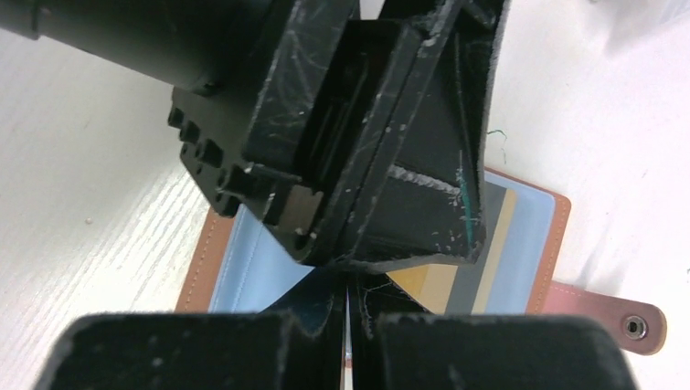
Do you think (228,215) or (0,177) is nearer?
(228,215)

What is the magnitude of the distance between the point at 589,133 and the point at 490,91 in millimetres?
124

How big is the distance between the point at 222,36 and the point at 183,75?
1.4cm

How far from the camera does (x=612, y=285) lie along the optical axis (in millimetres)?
194

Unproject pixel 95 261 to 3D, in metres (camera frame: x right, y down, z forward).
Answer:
(-0.098, 0.026, 0.156)

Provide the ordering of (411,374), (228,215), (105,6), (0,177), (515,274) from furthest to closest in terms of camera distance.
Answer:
(515,274) > (0,177) > (228,215) > (105,6) > (411,374)

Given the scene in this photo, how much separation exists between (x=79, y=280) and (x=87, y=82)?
0.078m

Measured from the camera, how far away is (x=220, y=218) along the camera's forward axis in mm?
160

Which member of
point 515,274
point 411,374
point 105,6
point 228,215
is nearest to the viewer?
point 411,374

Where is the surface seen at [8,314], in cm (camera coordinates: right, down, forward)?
(-12.8, 4.6, 15.1)

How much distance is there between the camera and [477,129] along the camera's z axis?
0.356ft

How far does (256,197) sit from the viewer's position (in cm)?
7.1

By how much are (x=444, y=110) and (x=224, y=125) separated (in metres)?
0.055

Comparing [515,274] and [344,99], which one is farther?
[515,274]

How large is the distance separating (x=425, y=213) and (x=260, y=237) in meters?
0.077

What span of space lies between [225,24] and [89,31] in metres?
0.023

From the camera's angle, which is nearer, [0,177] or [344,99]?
[344,99]

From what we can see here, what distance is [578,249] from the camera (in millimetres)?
191

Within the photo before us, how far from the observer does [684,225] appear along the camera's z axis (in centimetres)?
20.1

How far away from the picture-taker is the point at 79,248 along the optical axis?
15.5 cm

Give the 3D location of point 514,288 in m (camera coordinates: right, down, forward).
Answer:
(0.080, 0.044, 0.184)

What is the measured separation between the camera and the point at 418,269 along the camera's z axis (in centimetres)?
16.6

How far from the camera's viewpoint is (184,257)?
16.1cm
